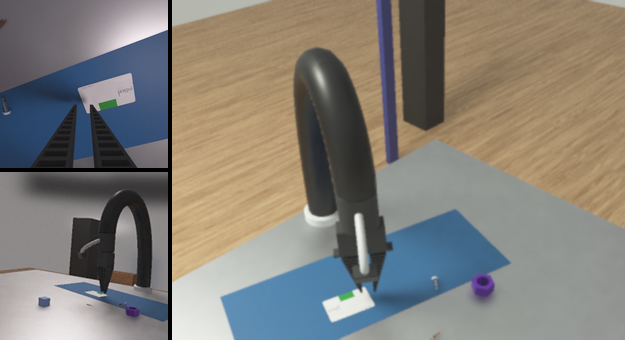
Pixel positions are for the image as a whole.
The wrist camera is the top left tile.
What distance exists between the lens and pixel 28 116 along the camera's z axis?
0.194 metres

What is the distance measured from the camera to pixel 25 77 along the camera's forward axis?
6.43 inches

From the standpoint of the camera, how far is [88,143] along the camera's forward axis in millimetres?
222

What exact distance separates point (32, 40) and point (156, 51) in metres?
0.171

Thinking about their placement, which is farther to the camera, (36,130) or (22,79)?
(36,130)

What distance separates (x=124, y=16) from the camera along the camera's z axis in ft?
0.427

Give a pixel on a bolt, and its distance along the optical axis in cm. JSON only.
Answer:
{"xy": [6, 109], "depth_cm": 17.9}

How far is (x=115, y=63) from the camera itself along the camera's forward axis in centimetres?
15.3

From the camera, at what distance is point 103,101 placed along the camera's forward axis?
179mm

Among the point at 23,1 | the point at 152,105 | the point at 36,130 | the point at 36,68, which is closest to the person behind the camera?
the point at 23,1

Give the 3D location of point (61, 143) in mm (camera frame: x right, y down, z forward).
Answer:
(-21, 53, 94)

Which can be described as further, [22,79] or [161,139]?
[161,139]

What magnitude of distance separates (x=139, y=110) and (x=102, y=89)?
8.2cm

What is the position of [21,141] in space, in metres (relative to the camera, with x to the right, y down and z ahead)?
(-0.131, 0.120, 0.221)

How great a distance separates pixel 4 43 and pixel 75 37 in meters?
0.097

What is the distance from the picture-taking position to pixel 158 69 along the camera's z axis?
0.512ft

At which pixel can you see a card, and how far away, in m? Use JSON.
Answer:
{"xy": [108, 93], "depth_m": 0.172}

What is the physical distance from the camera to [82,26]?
0.135 metres

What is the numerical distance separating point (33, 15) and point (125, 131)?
24.3 cm
